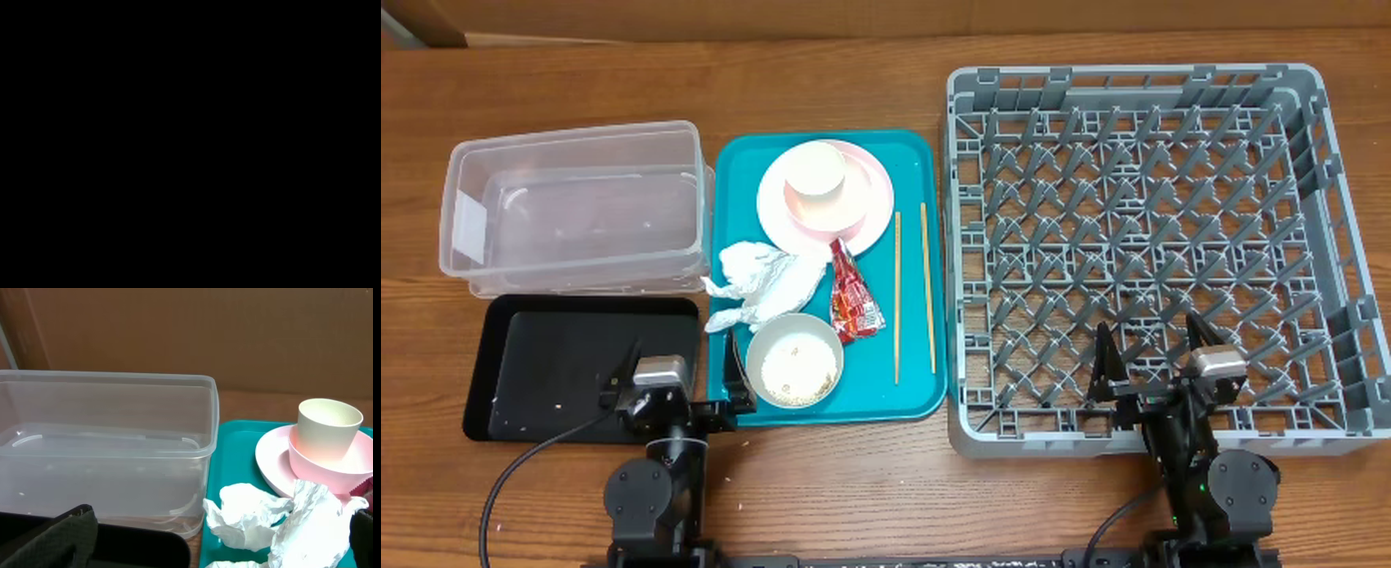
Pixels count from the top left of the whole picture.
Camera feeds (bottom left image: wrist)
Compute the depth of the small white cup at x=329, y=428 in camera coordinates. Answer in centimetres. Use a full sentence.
From the viewpoint of this photo, the small white cup at x=329, y=428 is 30.1 centimetres away.
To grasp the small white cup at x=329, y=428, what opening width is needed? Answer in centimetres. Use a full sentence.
The small white cup at x=329, y=428 measures 6.6 centimetres across.
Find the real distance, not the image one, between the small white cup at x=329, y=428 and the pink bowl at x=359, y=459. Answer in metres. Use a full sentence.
The small white cup at x=329, y=428 and the pink bowl at x=359, y=459 are 0.088 metres apart.
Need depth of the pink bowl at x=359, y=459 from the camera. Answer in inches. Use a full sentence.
The pink bowl at x=359, y=459 sits 13.8 inches from the camera.
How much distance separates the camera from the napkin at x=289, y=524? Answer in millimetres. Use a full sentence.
The depth of the napkin at x=289, y=524 is 201 millimetres.
